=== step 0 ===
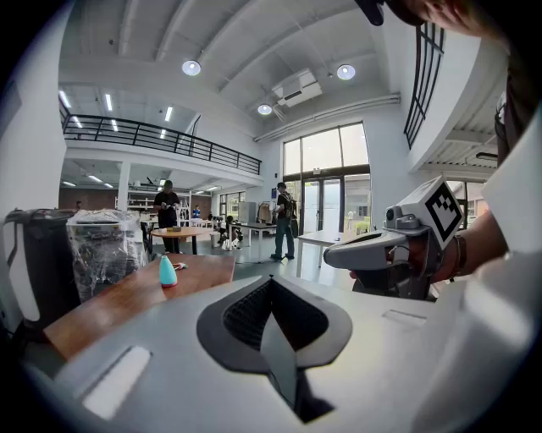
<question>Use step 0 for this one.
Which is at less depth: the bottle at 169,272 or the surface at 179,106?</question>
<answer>the bottle at 169,272</answer>
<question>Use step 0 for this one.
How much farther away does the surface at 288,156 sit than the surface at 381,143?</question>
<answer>8.0 feet</answer>
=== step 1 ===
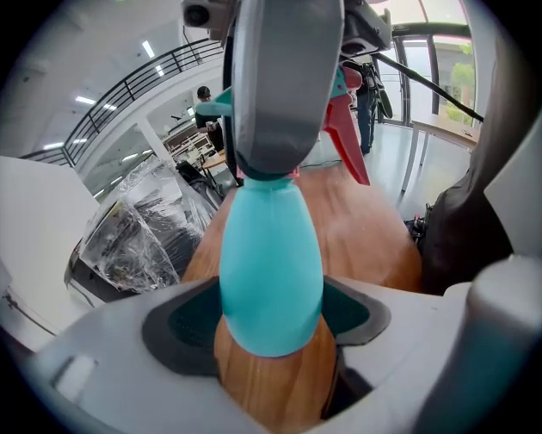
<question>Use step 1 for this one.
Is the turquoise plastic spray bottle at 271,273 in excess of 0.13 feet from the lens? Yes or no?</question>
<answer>yes</answer>
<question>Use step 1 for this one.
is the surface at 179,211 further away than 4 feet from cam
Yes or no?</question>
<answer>no</answer>
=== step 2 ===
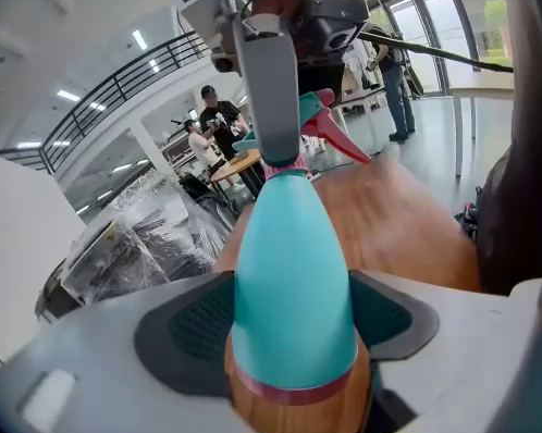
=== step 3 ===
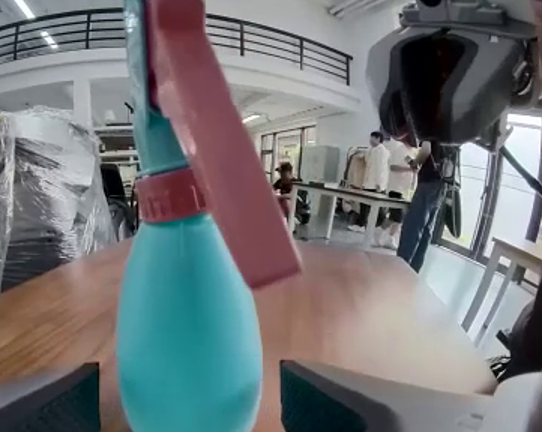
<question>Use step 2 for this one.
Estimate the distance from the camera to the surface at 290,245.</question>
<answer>0.3 feet</answer>
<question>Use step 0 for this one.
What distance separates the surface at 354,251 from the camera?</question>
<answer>0.4 feet</answer>
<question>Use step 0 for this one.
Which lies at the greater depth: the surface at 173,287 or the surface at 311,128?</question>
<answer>the surface at 311,128</answer>
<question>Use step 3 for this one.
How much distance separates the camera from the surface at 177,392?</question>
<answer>0.2 feet</answer>
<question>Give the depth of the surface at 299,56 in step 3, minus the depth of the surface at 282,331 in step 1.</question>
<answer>12.9 feet</answer>
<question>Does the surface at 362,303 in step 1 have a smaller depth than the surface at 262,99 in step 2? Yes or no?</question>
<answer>yes</answer>
